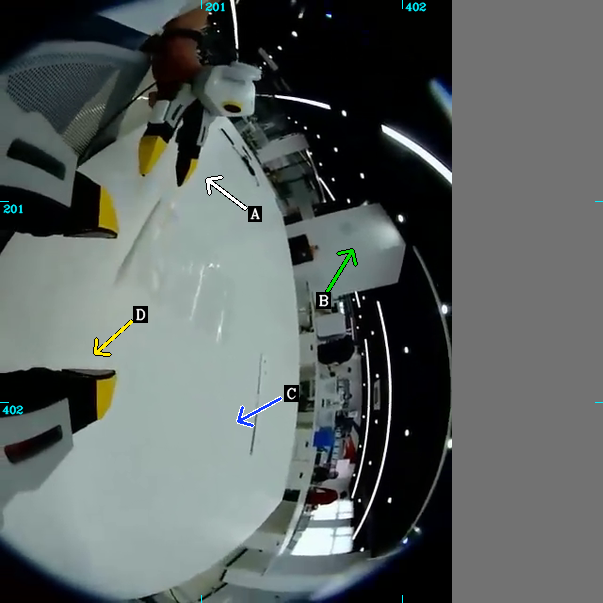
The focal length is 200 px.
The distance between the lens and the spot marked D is 18 centimeters.
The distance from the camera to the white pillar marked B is 221 centimeters.
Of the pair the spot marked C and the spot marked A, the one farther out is the spot marked A.
